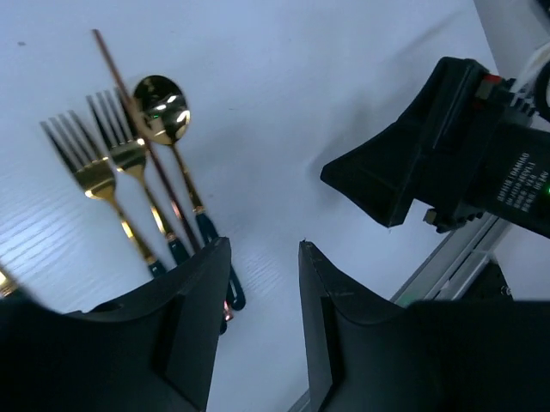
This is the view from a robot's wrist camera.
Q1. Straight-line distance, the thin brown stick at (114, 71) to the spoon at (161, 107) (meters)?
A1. 0.038 m

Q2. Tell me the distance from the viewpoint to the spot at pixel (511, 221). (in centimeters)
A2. 19.6 cm

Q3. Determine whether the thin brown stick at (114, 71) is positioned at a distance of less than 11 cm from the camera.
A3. Nope

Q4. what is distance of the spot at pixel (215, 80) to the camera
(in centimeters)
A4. 26.3 cm

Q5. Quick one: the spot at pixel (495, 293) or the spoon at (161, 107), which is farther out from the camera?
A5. The spot at pixel (495, 293)

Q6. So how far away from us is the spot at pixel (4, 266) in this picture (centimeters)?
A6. 20.2 cm

